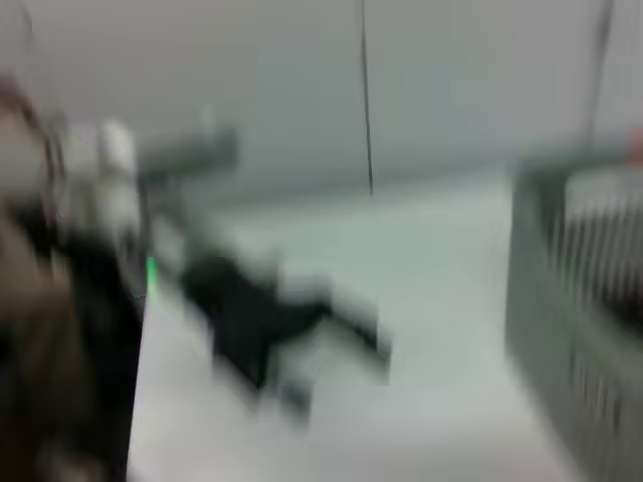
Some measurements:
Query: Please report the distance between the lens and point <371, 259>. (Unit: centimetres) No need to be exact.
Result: Along the camera's viewing axis, point <371, 259> is 76 cm out.
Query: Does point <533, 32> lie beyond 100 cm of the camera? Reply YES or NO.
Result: NO
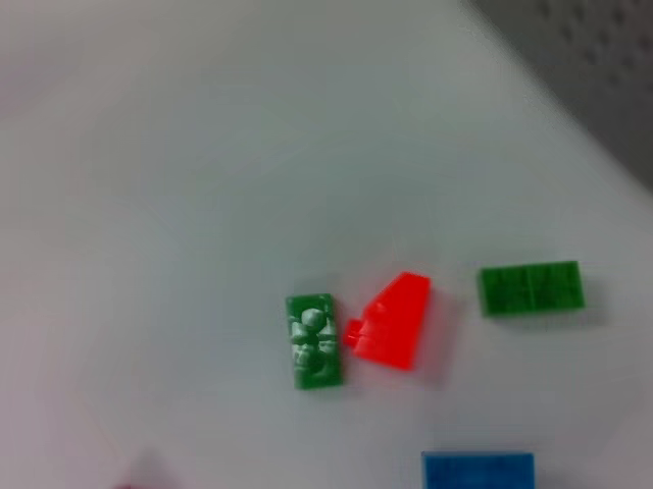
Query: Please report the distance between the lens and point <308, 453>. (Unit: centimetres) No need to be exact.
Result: Along the camera's viewing axis, point <308, 453> is 21 cm out.
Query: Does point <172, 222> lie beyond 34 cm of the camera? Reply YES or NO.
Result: NO
